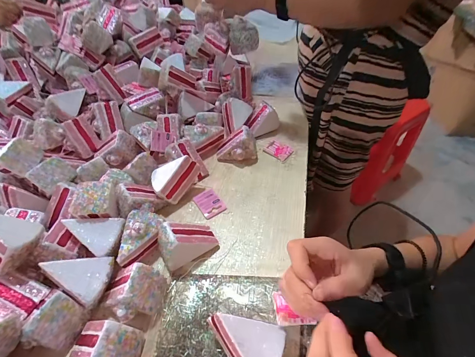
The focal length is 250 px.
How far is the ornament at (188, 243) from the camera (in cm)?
39.9
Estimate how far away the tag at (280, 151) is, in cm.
57.7
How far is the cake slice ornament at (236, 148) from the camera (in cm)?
54.7
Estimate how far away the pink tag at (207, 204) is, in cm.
48.4
